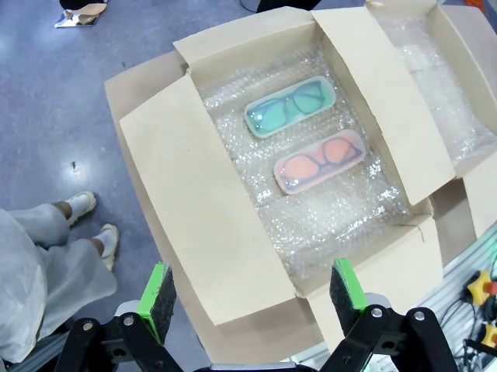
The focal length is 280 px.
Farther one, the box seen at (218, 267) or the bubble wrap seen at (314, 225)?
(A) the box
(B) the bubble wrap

B

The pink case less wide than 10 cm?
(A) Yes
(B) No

A

